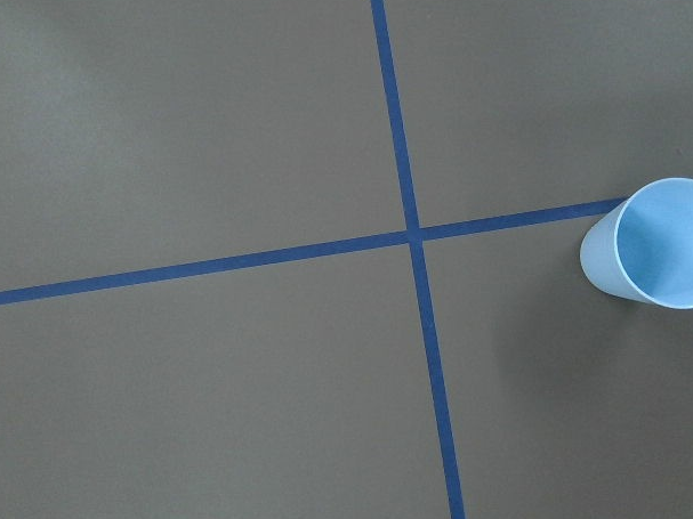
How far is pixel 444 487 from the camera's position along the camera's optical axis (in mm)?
387

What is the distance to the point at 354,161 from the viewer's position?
413mm

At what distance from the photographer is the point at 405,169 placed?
1.345 feet

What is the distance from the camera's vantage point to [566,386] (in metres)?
0.39

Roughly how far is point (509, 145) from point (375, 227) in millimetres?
121

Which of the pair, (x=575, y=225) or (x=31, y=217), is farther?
(x=31, y=217)

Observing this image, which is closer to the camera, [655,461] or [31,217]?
[655,461]

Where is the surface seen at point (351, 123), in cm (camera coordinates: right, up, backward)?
(0.4, 10.7, -41.6)

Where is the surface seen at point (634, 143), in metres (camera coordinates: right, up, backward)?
(0.219, 0.089, -0.401)

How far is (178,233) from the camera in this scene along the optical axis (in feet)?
1.37

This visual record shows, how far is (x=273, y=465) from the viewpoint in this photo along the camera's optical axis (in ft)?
1.30

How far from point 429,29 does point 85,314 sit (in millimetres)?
352

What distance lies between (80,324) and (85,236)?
0.07 metres

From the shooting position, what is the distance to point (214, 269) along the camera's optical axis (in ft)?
1.35

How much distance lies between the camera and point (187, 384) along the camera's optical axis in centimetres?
40.6

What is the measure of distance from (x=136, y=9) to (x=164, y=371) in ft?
0.97

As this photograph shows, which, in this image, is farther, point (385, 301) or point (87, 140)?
point (87, 140)

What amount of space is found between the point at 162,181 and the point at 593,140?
1.103ft

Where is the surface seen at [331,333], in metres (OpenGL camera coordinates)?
(-0.011, -0.056, -0.402)

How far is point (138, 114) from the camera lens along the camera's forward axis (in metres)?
0.43

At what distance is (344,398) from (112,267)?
0.21 metres
